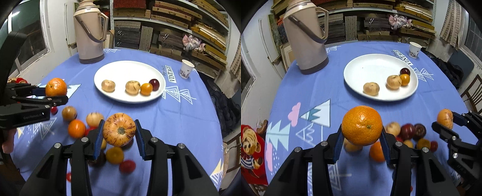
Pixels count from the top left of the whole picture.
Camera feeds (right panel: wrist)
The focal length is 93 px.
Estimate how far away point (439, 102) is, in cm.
25.6
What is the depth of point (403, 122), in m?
0.23
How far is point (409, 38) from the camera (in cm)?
102.8
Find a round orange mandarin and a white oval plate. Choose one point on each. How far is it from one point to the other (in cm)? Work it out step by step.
Round orange mandarin: pixel (361, 125), depth ≈ 8.7 cm
White oval plate: pixel (373, 63), depth ≈ 36.9 cm
Difference across the image ≈ 19.5 cm
Depth difference = 36.9 - 8.7 = 28.2 cm
Total distance = √(difference across the image² + depth difference²) = √(19.5² + 28.2²) = 34.3 cm
